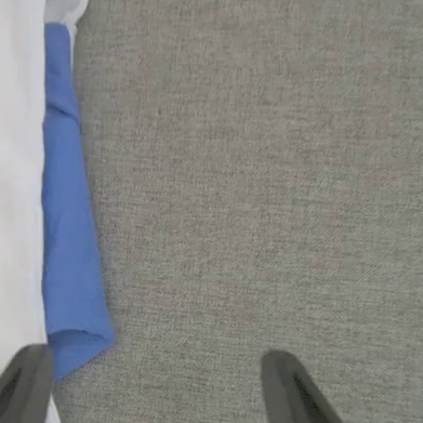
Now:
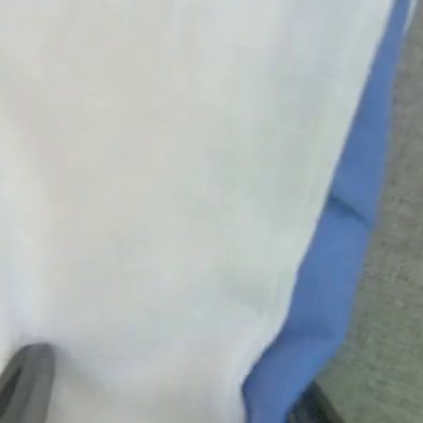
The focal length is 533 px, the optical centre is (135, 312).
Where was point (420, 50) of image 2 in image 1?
[91, 58]
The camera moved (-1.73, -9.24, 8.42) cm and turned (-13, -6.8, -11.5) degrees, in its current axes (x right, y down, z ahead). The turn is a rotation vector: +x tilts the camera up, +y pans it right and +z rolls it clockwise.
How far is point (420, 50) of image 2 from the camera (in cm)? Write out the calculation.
Match in image 1: (91, 58)
Lens distortion: too large to triangulate
Depth by eye ≈ 8.5 cm
